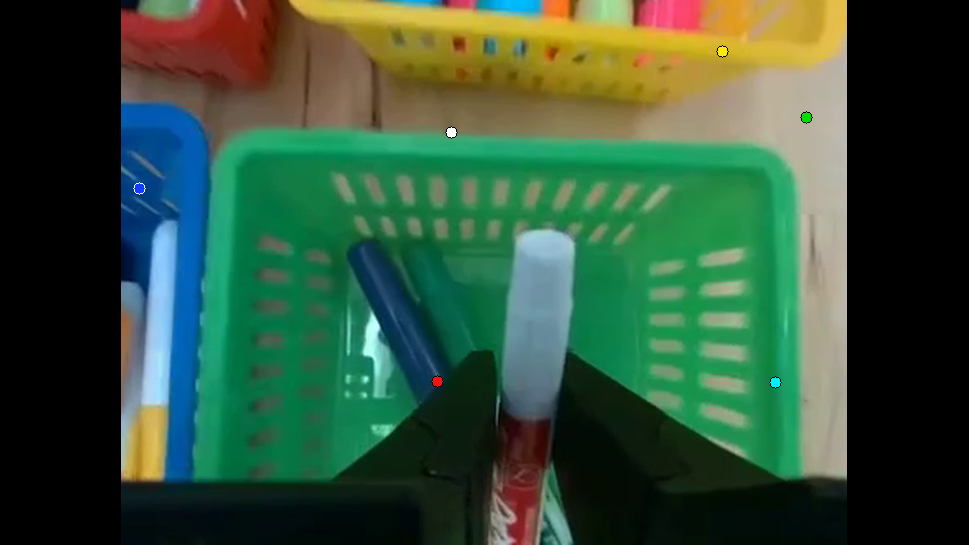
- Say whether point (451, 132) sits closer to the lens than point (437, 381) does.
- no
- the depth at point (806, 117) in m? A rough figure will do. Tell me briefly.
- Point (806, 117) is at a depth of 0.17 meters.
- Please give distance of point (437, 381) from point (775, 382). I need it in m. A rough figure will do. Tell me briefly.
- Measured point to point, point (437, 381) and point (775, 382) are 0.08 meters apart.
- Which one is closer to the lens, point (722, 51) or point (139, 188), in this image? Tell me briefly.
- In the depth comparison of point (722, 51) and point (139, 188), the closer one is point (722, 51).
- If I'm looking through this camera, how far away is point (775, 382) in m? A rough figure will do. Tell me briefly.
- The z-distance from the camera to point (775, 382) is 0.10 meters.
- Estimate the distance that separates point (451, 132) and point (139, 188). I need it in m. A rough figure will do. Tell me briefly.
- The segment joining point (451, 132) and point (139, 188) has a length of 0.08 meters.
